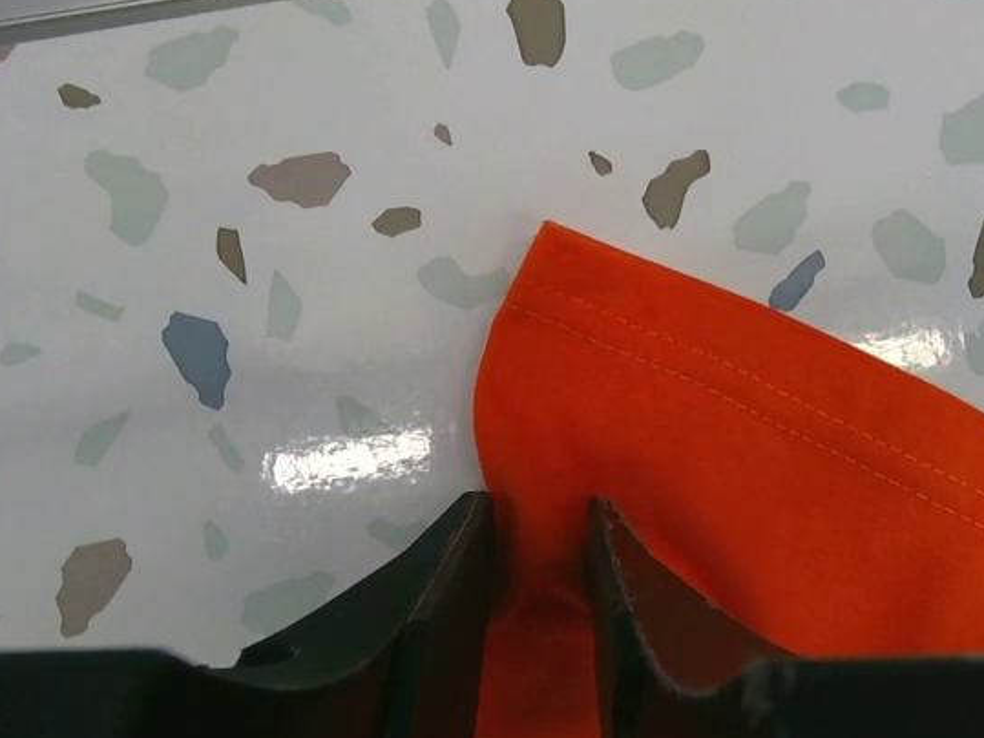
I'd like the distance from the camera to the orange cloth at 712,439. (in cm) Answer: About 15.1 centimetres
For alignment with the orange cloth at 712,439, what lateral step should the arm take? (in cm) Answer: Right 3.7 centimetres
